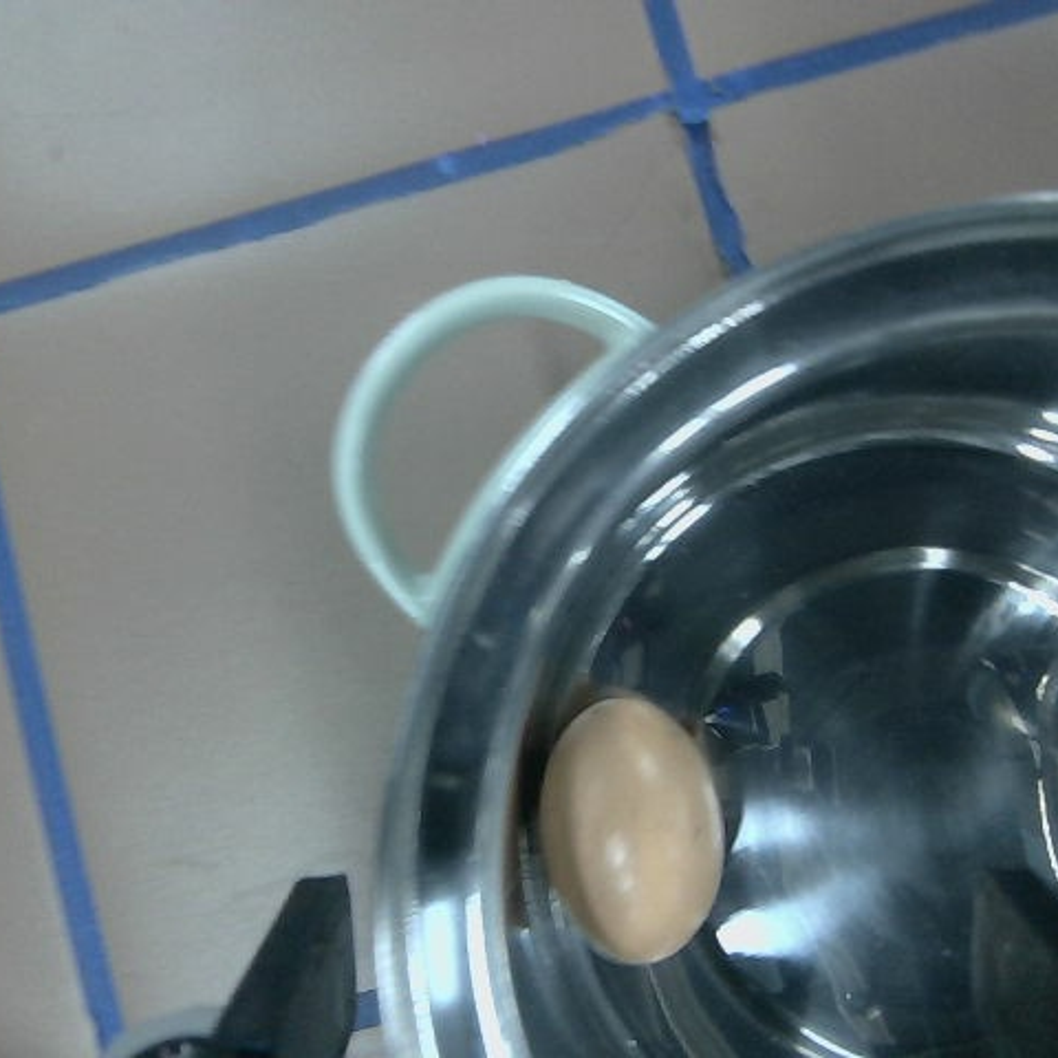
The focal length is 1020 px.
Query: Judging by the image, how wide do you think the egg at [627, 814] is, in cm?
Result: roughly 4.3 centimeters
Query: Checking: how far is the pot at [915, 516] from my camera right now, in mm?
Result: roughly 268 millimeters
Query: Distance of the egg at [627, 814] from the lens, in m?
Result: roughly 0.230 meters
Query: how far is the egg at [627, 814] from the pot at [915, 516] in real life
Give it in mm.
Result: roughly 110 millimeters
